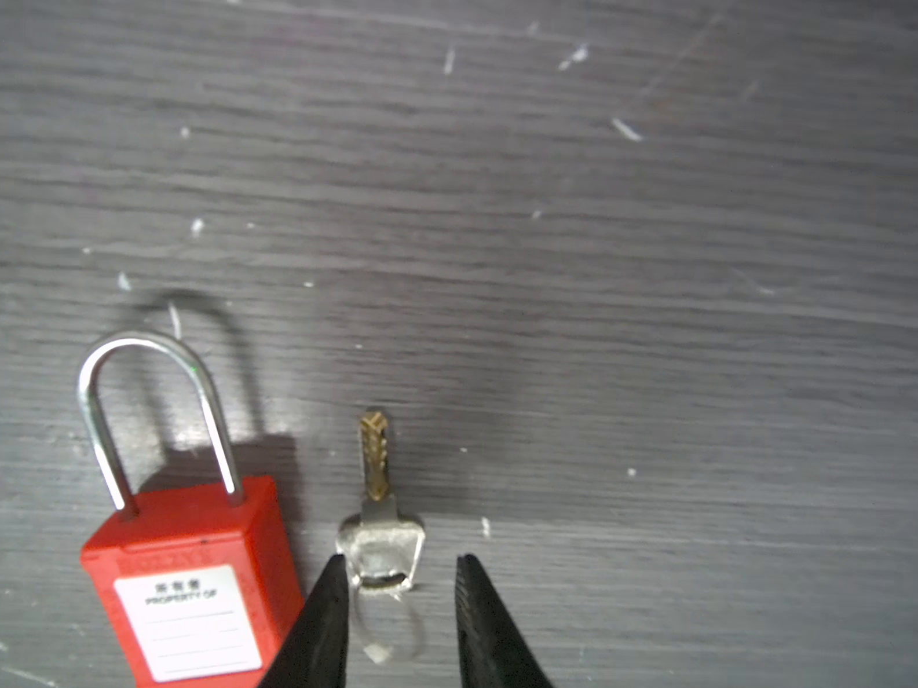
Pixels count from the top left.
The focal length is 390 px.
claw tip to the key at [382, 539] distance (centimeters) = 1.6
horizontal and vertical end effector correction for the red padlock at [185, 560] (centimeters; use signs: + is right and up) = (-4.8, 0.9)
L/R of the thin steel shackle w.r.t. gripper = left
required vertical gripper shift to the thin steel shackle, wrist frame (centimeters; use signs: + is up) = 5.0
